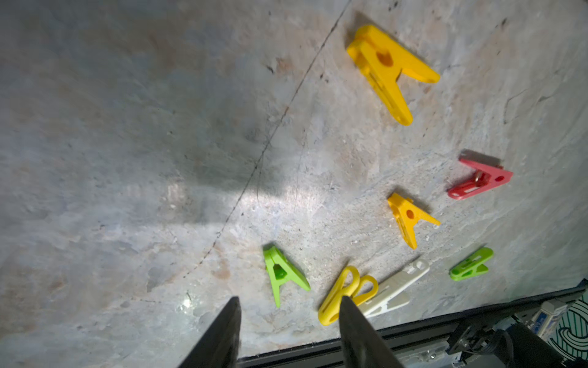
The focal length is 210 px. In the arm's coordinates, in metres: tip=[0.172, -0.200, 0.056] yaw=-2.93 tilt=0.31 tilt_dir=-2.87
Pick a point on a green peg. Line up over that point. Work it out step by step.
Green peg: at (281, 274)
Going straight down, the gripper lands at: (267, 234)
Offset right in the image: about 0.008 m
Offset up in the image: about -0.030 m
Image right, in the arm's axes = (cos(yaw), sin(yaw)) = (cos(-2.93), sin(-2.93)) = (-0.978, -0.210)
Image up, in the arm's axes = (-sin(yaw), cos(yaw)) = (0.210, -0.978)
Move = offset right * image right + offset up * image up = 0.008 * (-0.978, -0.210) + (-0.030) * (0.210, -0.978) = (-0.014, 0.028) m
New position = tip + move = (0.172, -0.200) + (-0.014, 0.028) = (0.158, -0.172) m
Distance to move = sqrt((-0.014)^2 + 0.028^2) = 0.031 m
Lined up before moving (within 0.02 m)? 0.031 >= 0.02, so no
